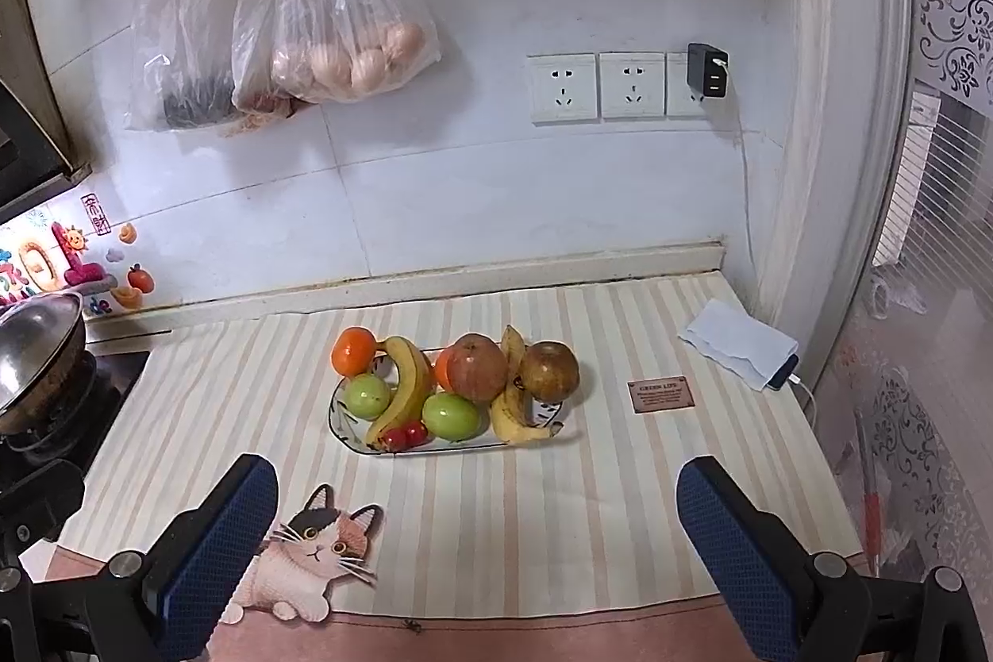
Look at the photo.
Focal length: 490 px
Q1. I'm curious, is the brown fruit at (551, 370) narrower than 150 millimetres?
(a) No
(b) Yes
A1. (b)

Q2. right or left: where does the plate at (344, 424) have to go to get to the brown card?
(a) left
(b) right
A2. (b)

Q3. From the camera's view, compared with the plate at (344, 424), is the brown fruit at (551, 370) right or left?
(a) right
(b) left
A3. (a)

